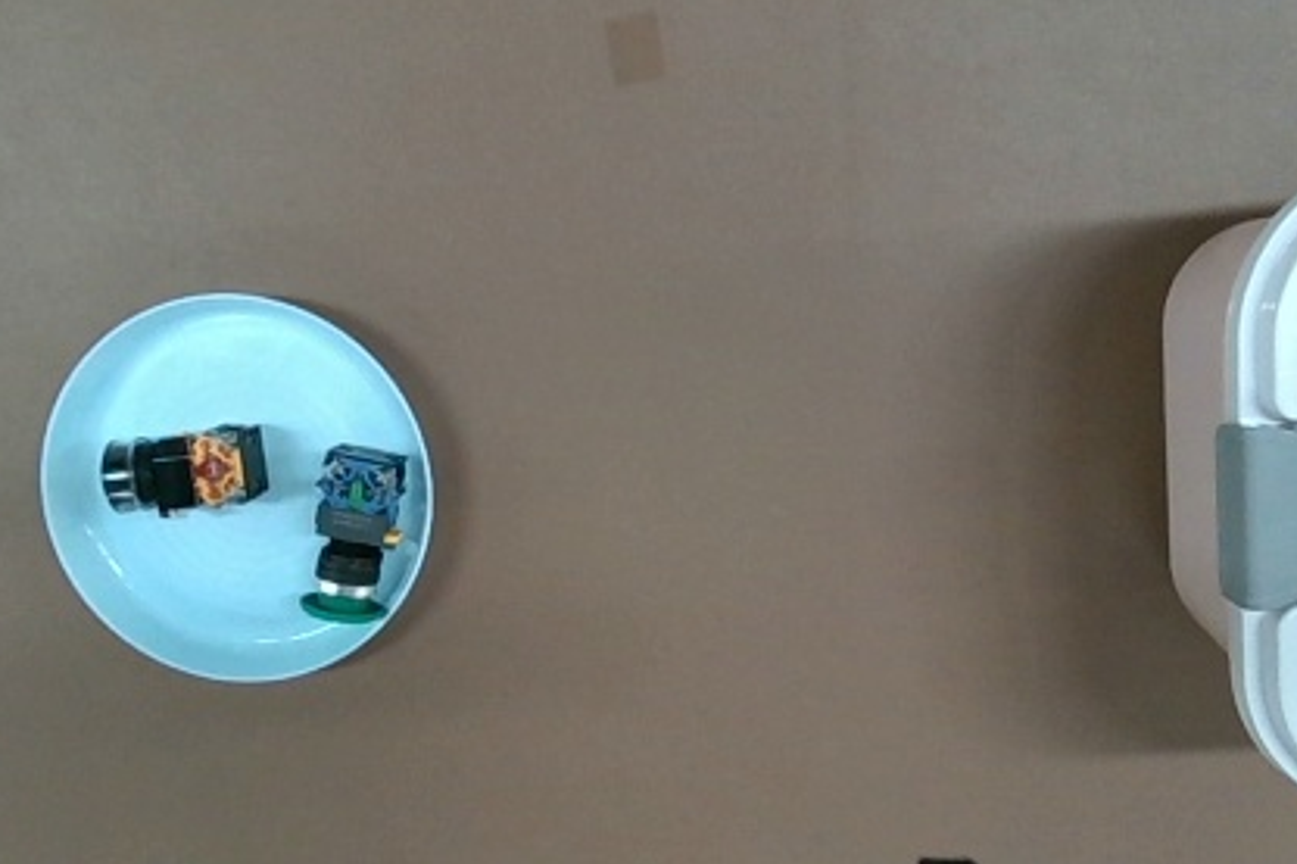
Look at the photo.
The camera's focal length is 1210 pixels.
To fit around the light blue plate at x=201, y=587, the fingers should spread 7.2 in.
The camera depth at the light blue plate at x=201, y=587 is 23.1 in.
